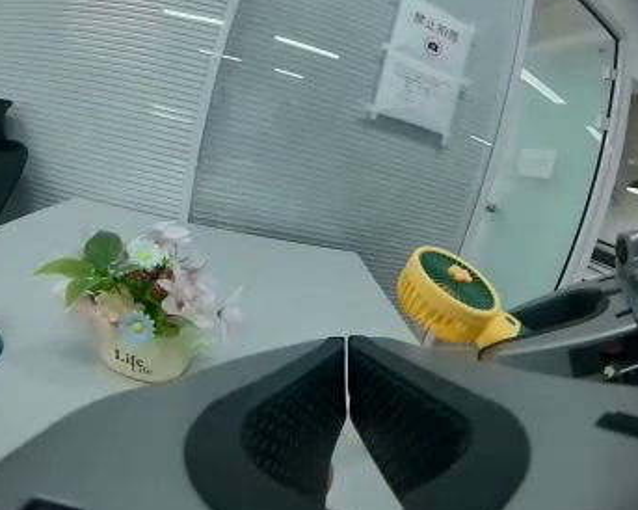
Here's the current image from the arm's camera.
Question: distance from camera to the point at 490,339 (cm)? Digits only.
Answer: 17.2

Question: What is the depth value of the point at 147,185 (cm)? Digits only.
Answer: 82.5

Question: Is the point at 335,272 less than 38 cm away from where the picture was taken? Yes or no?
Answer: no

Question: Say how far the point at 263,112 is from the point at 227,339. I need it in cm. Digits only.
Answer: 68.1

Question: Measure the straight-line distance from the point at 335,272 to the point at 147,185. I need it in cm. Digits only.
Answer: 65.8

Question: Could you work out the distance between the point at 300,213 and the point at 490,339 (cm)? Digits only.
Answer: 83.1

